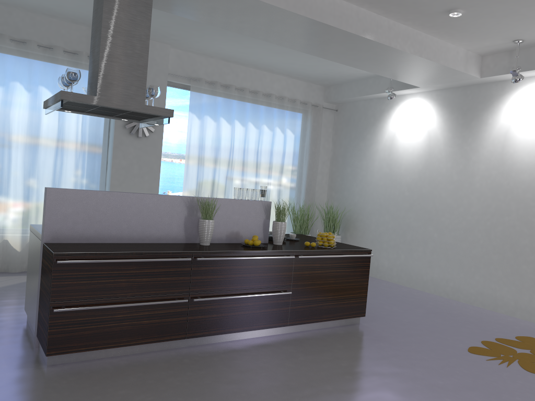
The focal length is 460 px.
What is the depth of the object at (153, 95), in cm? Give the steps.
Edge pixels: (153, 86), (153, 106)
Actual size ~ 19.0 cm
Apparent size = 106 - 86 = 20 px
Distance = focal length * actual size / apparent size = 460 * 19.0 / 20 = 437.0 cm
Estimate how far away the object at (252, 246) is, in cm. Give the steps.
Edge pixels: (241, 245), (266, 246)
Actual size ~ 24.9 cm
Apparent size = sqrt((266 - 241)**2 + (246 - 245)**2) = 25 px
Distance = focal length * actual size / apparent size = 460 * 24.9 / 25 = 458.2 cm
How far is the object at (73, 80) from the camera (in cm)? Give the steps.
Edge pixels: (72, 67), (72, 91)
Actual size ~ 20.3 cm
Apparent size = 91 - 67 = 24 px
Distance = focal length * actual size / apparent size = 460 * 20.3 / 24 = 389.1 cm
